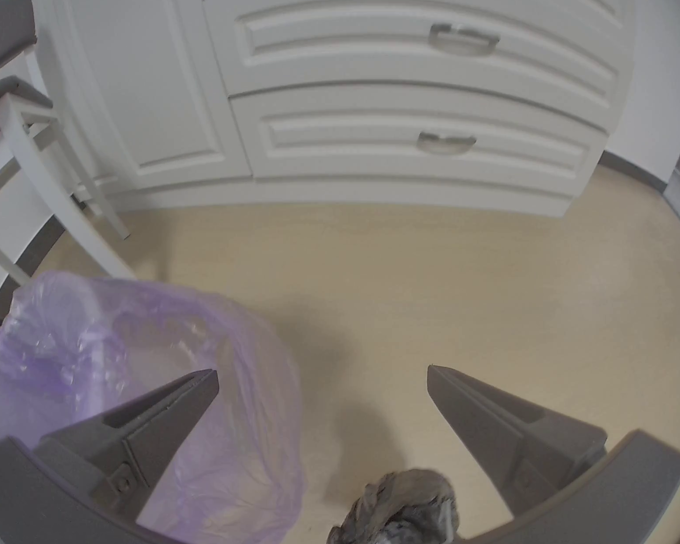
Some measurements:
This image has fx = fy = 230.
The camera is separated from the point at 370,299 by 366 millimetres.
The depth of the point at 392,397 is 277 millimetres.
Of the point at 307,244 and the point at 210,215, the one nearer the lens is the point at 307,244.
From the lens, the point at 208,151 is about 405 millimetres away.
